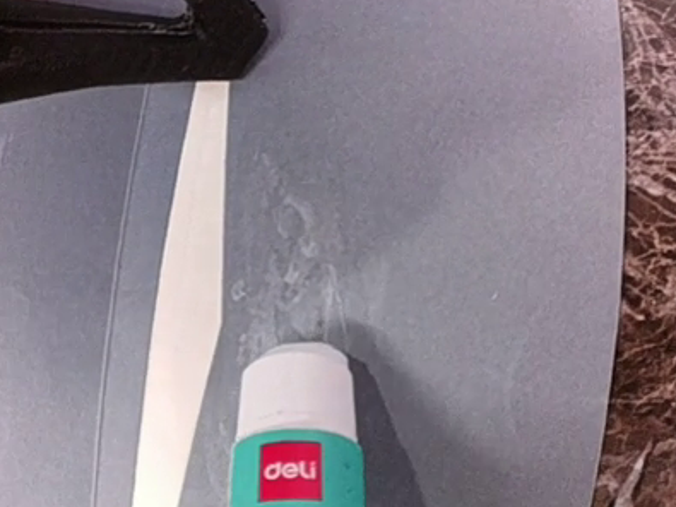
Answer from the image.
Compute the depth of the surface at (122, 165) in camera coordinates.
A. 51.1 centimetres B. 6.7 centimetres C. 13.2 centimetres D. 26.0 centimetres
C.
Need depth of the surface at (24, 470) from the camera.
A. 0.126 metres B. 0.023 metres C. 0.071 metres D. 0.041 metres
A.
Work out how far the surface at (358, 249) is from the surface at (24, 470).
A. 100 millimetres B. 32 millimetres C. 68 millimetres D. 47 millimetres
A.
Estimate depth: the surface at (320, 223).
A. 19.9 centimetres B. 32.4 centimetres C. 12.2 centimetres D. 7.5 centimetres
C.
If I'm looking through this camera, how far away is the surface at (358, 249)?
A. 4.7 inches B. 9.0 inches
A.
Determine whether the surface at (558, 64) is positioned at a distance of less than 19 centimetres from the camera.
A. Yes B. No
A.
